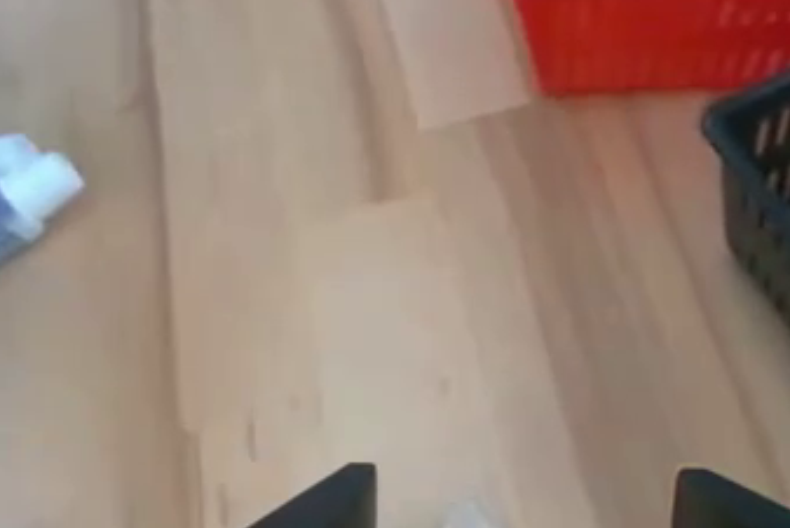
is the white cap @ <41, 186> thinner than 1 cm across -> No
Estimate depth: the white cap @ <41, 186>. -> The z-distance from the camera to the white cap @ <41, 186> is 253 mm.
